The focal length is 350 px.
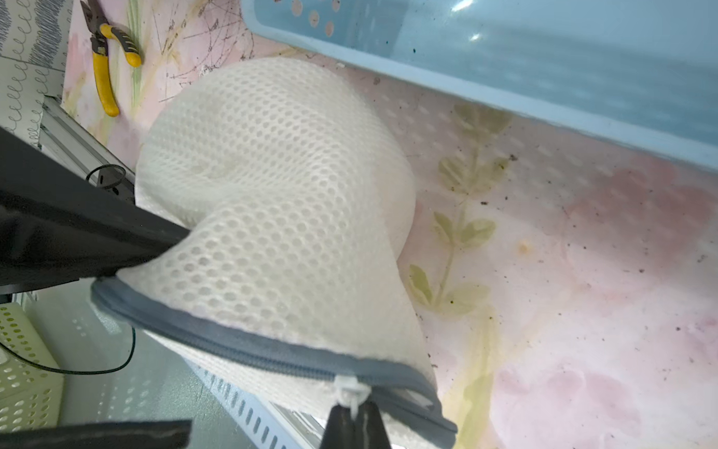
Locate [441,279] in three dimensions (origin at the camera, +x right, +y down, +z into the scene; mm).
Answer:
(54, 33, 230)

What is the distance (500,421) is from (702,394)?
3.83 inches

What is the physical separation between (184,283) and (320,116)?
77mm

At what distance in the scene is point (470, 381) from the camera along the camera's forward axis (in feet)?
0.74

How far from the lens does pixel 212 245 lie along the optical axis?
0.308ft

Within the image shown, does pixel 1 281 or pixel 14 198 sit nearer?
pixel 14 198

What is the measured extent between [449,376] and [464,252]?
0.08m

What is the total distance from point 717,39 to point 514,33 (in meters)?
0.09

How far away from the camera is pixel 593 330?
19.1 cm

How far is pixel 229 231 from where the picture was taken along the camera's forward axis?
96 millimetres

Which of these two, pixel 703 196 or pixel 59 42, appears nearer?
pixel 703 196

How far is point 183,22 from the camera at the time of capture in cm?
34.4

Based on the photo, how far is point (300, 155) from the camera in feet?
0.40

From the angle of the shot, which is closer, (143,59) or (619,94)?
(619,94)

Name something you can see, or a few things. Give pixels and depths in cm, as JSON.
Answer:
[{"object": "blue basket", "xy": [558, 26], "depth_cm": 18.7}, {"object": "table", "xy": [610, 296], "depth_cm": 18.6}]

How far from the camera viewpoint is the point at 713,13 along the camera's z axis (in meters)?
0.16

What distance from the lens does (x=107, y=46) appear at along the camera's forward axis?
417mm

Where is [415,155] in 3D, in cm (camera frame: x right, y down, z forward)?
(3.7, -4.2, 23.3)
